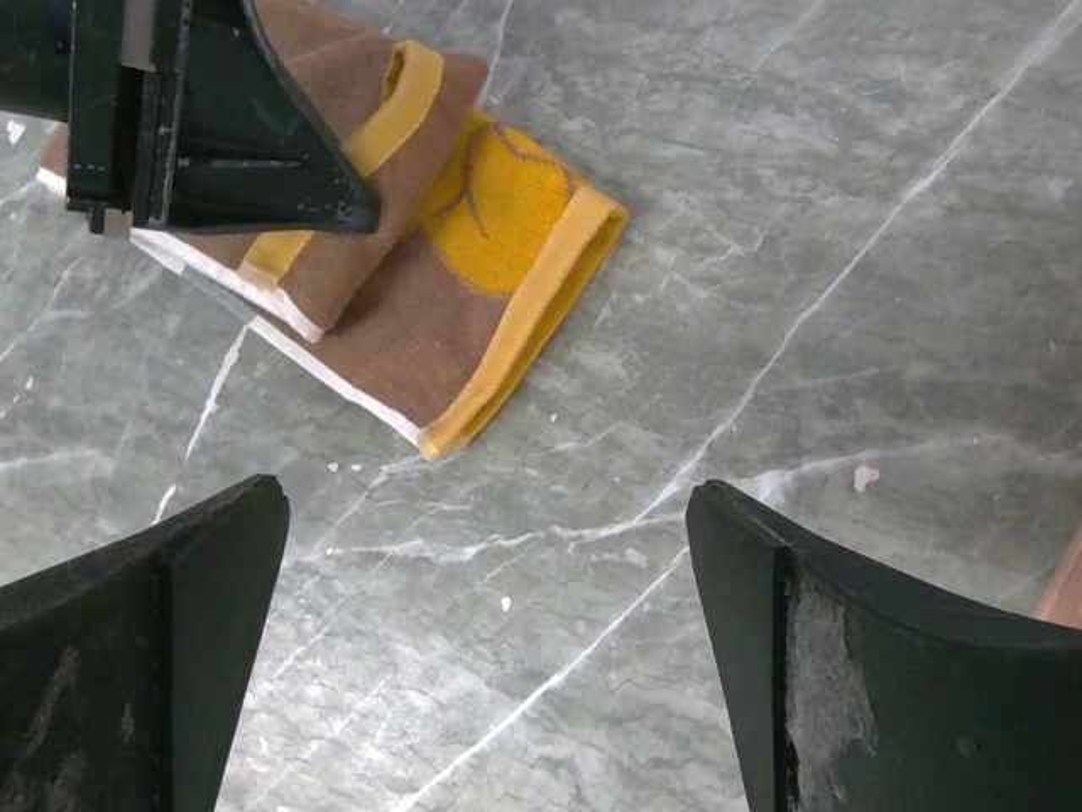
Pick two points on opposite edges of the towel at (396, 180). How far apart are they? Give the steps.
Actual span ≈ 14.3 cm
Opposite edges: (276, 345), (484, 62)
Span in pixels = √((484 - 276)² + (345 - 62)²) = 351 px
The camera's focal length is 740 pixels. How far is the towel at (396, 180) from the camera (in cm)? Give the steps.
Depth = focal length · actual span / span in pixels = 740 · 14.3 / 351 = 30.1 cm
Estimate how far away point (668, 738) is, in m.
0.267
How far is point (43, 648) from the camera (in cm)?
7.4
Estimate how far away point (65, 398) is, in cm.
35.3
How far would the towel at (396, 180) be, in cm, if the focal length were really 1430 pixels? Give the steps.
Depth = focal length · actual span / span in pixels = 1430 · 14.3 / 351 = 58.3 cm
